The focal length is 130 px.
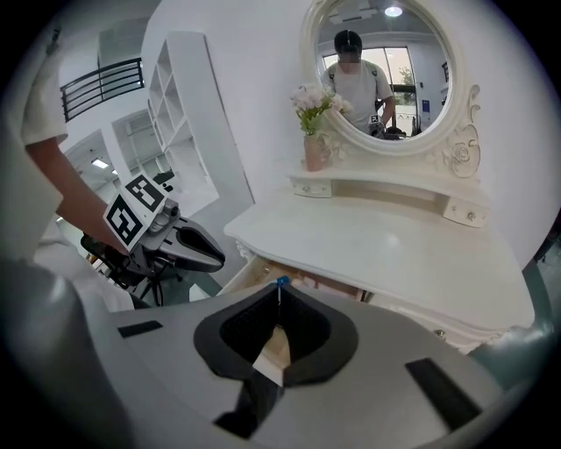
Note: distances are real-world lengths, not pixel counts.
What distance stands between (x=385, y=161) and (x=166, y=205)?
1.971ft

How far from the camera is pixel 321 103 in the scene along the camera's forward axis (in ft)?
0.91

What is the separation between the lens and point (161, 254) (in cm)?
15.1

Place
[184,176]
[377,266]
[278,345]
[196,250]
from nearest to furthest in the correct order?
[196,250] → [377,266] → [278,345] → [184,176]

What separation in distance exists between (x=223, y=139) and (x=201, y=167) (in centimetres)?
74.4

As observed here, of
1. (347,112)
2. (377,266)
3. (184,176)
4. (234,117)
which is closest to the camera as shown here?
(377,266)

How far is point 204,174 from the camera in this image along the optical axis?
1302mm

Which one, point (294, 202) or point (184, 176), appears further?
point (184, 176)

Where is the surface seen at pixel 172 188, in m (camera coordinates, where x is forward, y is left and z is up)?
(1.483, 1.467, 0.460)

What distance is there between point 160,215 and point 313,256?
298 millimetres

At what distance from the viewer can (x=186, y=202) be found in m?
0.95

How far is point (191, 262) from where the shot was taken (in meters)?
0.17

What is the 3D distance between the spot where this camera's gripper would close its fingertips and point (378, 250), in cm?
27.0

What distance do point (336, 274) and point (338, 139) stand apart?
17.92 inches

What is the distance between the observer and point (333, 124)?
387 mm

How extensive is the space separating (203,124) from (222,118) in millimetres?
134

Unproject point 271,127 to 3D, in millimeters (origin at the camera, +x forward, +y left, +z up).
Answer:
(575, 44, 467)

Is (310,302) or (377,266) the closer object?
(310,302)

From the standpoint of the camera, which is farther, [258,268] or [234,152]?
[234,152]

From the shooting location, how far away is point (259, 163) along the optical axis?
763 mm

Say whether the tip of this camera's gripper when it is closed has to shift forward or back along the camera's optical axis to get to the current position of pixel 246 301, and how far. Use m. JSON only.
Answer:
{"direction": "back", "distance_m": 0.030}

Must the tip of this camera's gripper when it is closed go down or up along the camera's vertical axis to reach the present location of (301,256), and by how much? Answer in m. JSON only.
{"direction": "down", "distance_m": 0.026}

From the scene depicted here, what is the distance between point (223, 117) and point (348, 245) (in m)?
0.95

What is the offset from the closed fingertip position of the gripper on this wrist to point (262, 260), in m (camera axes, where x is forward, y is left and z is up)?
(0.338, 0.054, -0.078)

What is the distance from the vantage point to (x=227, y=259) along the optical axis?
3.085ft

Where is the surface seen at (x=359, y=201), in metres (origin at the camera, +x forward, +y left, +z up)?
(0.417, -0.276, 0.072)

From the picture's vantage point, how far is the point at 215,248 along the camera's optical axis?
22.3 cm
